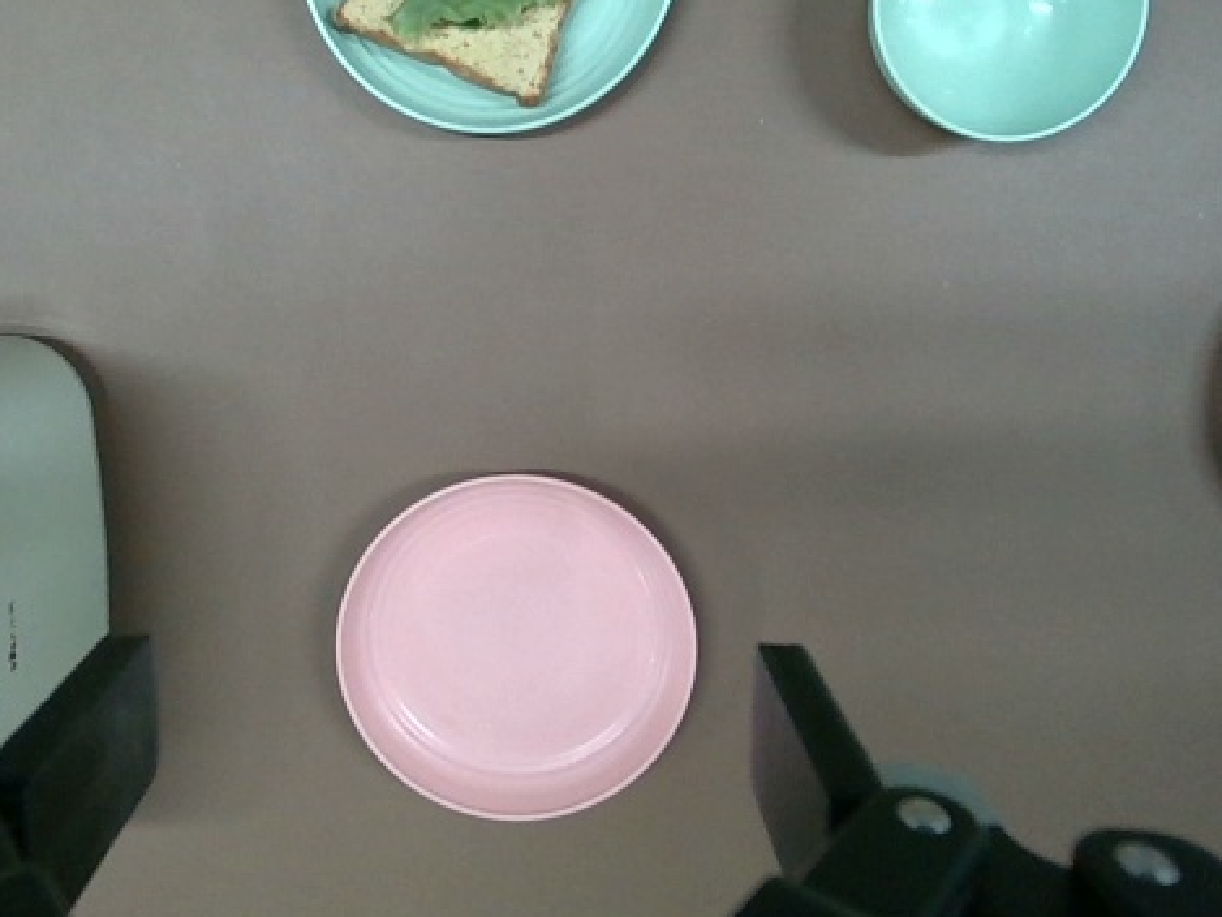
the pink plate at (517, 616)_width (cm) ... 19.8
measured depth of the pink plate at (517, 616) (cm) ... 57.1
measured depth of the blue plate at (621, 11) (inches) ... 21.0
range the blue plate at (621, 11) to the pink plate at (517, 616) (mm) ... 337
